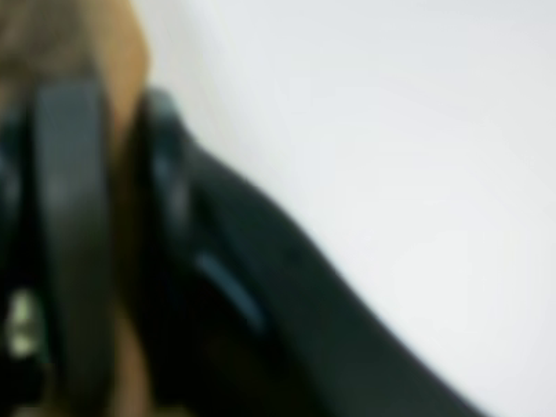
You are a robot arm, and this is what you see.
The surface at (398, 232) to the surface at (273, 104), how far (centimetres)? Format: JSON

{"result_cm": 3.9}

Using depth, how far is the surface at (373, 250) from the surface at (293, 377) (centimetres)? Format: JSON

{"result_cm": 10.0}

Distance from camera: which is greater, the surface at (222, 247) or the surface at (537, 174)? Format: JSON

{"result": "surface at (537, 174)"}

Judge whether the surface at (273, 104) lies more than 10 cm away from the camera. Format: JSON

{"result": true}

